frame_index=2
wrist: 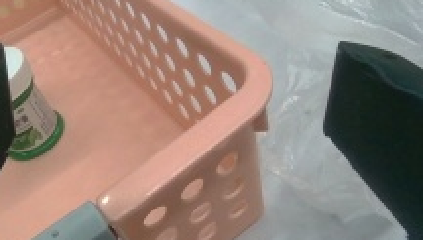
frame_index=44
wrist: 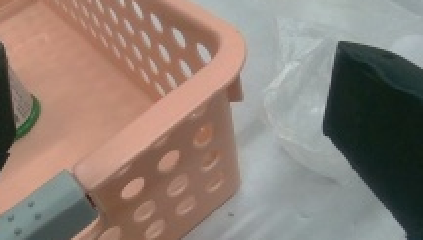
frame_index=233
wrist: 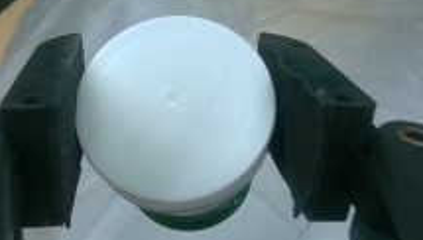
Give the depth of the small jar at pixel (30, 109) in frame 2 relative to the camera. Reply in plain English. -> 8.7 inches.
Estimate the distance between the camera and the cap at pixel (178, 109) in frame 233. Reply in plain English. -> The depth is 3.0 inches.
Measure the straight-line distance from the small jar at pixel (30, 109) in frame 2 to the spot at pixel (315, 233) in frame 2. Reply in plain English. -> About 6.0 inches.
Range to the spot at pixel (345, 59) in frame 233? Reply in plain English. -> Approximately 11.7 inches.
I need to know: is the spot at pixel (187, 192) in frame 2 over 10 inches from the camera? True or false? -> false
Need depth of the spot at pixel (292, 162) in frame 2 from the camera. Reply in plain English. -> It's roughly 8.2 inches from the lens.
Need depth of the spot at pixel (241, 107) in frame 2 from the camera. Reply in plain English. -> The depth is 4.9 inches.
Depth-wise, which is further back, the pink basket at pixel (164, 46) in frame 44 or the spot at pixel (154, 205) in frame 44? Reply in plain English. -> The pink basket at pixel (164, 46) in frame 44 is deeper.
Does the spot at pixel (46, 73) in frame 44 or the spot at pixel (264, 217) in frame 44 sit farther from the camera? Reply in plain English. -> The spot at pixel (46, 73) in frame 44 lies farther out.
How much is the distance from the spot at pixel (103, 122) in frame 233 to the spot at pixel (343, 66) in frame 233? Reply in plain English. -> They're about 9.6 inches apart.
